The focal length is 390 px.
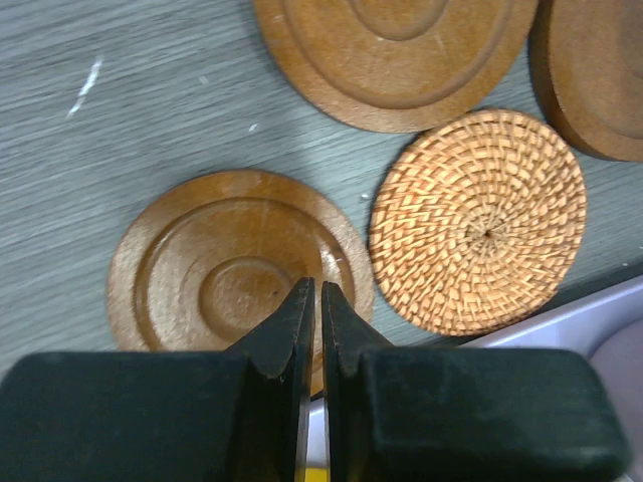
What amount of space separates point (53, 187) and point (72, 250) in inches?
1.00

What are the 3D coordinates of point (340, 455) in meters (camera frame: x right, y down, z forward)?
(0.003, 0.038, 0.070)

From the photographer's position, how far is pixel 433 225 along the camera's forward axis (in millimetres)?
174

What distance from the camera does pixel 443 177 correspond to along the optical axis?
0.551 ft

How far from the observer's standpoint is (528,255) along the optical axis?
185 mm

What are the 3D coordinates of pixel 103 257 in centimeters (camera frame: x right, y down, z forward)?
(-8.8, 0.6, 15.8)

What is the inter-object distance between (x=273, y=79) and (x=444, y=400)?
144mm

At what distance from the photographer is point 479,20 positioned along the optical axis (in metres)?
0.15

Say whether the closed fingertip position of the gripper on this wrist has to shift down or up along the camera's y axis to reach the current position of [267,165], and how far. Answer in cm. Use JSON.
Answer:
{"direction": "up", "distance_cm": 4.8}

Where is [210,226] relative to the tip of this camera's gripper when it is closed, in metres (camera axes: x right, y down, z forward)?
(-0.041, -0.023, 0.004)

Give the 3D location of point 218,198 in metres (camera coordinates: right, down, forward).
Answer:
(-0.039, -0.017, 0.149)

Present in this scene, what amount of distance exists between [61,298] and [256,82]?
118mm

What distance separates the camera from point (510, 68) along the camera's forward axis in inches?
6.52

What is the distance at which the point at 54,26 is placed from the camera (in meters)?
0.14

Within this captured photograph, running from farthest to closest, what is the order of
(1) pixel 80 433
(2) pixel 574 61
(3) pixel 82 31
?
1. (2) pixel 574 61
2. (3) pixel 82 31
3. (1) pixel 80 433

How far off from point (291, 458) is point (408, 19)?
0.493ft

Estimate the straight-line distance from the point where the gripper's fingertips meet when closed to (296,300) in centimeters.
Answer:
3.1

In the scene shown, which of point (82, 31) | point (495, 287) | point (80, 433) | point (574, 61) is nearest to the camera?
point (80, 433)

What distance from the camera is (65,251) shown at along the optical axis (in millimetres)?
155

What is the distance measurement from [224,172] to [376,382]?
124mm

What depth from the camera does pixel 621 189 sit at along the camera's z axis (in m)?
0.19

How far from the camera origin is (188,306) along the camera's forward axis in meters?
0.17

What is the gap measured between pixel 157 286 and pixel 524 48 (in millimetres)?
182

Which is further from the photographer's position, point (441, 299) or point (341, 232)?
point (441, 299)

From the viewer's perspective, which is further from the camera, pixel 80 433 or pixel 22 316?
pixel 22 316

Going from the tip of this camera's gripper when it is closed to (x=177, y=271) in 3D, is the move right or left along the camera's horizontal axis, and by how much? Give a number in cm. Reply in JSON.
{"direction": "left", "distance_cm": 5.6}

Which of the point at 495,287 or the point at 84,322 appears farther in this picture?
the point at 495,287
